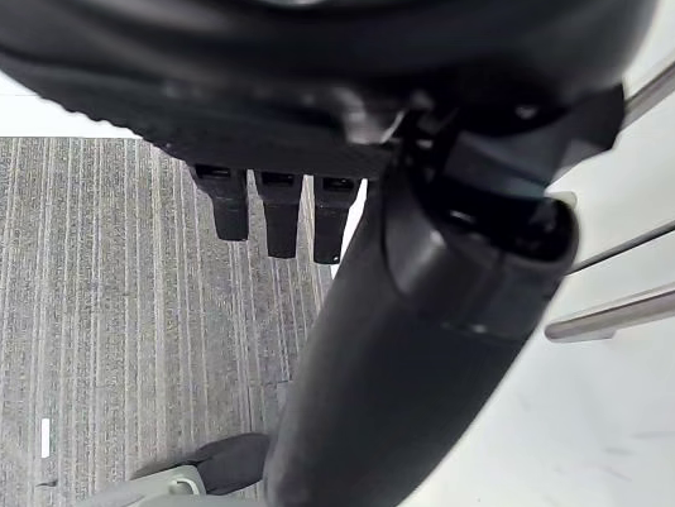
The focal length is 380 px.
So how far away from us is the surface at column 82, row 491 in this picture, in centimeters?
53cm

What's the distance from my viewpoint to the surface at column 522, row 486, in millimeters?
218mm

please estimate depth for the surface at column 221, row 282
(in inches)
25in

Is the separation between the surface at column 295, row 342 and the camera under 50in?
Yes

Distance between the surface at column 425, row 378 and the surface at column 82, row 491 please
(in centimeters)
67cm

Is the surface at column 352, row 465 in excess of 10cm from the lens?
No

